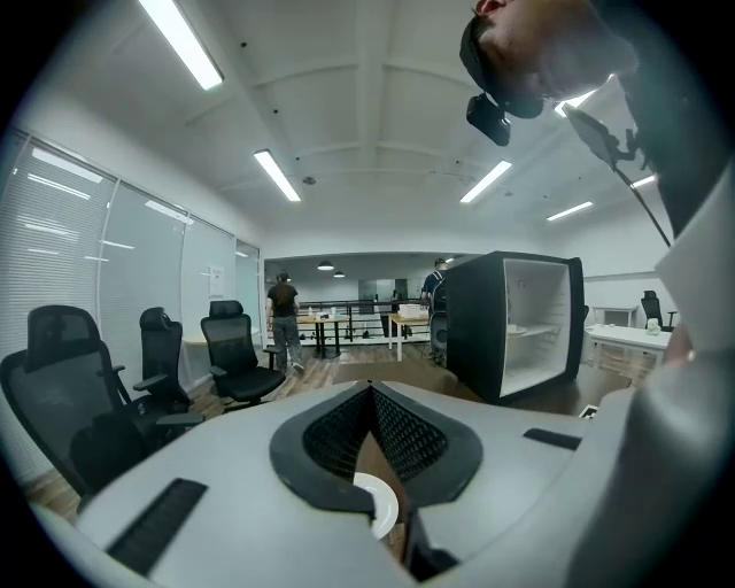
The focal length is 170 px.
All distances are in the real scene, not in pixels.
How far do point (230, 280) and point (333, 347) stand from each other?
2487 mm

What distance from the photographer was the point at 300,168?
286.0 cm

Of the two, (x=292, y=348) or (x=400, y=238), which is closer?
(x=292, y=348)

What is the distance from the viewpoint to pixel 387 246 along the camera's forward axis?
377.4cm

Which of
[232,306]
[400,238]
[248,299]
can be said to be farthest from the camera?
[400,238]

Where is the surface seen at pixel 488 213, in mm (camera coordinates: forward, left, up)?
(3756, -3207, 2190)

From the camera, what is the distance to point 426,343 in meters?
3.786

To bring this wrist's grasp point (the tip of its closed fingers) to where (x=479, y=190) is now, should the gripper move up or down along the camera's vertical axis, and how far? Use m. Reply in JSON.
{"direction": "up", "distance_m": 1.783}

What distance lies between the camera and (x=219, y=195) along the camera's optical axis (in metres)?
2.155

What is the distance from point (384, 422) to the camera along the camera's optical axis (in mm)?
94

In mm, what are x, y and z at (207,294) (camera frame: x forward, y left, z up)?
(2047, 2386, 20)

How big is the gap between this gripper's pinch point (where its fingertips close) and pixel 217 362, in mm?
1798

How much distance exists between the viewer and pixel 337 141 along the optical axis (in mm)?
2322

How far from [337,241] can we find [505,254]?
3668 millimetres

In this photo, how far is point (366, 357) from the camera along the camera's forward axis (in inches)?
120.98

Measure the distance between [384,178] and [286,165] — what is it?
199.4cm

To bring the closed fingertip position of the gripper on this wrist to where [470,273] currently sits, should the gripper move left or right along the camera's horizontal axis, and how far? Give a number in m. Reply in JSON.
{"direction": "right", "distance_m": 0.360}

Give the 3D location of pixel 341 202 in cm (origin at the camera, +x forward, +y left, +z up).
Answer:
(369.2, 58.3, 215.8)

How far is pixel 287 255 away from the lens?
12.231ft

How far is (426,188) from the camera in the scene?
3534 millimetres

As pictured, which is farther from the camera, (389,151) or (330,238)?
(330,238)

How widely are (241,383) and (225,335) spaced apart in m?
0.480

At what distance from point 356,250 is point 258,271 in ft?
7.539

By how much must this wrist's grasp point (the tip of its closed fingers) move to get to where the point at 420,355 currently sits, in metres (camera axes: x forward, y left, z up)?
(2.949, -1.000, -1.062)

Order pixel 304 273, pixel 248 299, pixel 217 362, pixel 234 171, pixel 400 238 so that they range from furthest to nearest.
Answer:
1. pixel 304 273
2. pixel 400 238
3. pixel 248 299
4. pixel 234 171
5. pixel 217 362

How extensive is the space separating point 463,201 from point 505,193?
821mm

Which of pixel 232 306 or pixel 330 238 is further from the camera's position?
pixel 330 238
